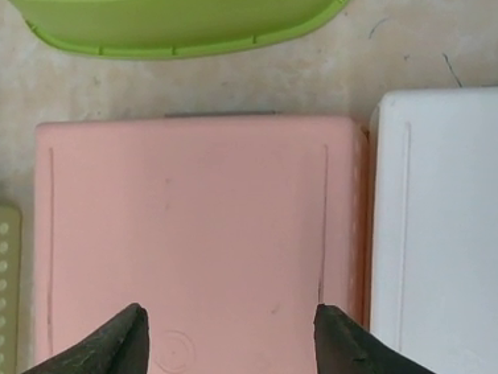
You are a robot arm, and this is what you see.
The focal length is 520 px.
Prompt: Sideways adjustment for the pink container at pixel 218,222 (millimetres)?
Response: The left/right displacement of the pink container at pixel 218,222 relative to the tool tip is 11 mm to the left.

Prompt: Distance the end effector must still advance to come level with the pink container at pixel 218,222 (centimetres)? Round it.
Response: Only counting the approach direction, the pink container at pixel 218,222 is forward of the fingertip plane by 11 cm.

